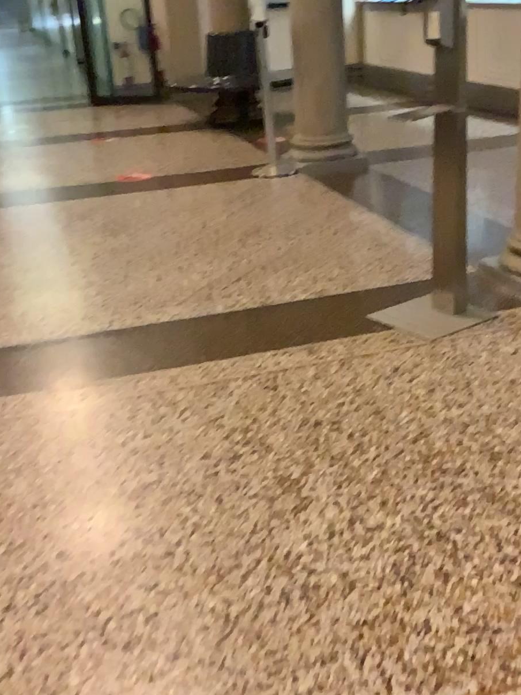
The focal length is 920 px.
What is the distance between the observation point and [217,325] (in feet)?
12.8

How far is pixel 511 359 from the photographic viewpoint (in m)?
3.37

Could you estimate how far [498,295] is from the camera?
12.9ft

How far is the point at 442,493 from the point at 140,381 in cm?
136

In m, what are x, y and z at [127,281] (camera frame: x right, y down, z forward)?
(-0.65, -0.32, 4.55)

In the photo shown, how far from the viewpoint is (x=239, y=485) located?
2.66 metres

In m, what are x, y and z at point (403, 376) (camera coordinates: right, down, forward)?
(0.52, 0.11, 3.30)

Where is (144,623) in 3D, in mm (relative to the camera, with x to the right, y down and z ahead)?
(-264, 627, 2094)

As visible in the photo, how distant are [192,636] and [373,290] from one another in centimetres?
234

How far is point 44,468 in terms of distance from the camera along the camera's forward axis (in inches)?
113

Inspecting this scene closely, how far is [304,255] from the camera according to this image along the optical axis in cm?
467

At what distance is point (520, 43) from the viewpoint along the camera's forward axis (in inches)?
146

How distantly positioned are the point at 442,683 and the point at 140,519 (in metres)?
1.01

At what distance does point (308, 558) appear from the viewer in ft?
7.47

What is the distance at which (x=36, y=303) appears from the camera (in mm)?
4364
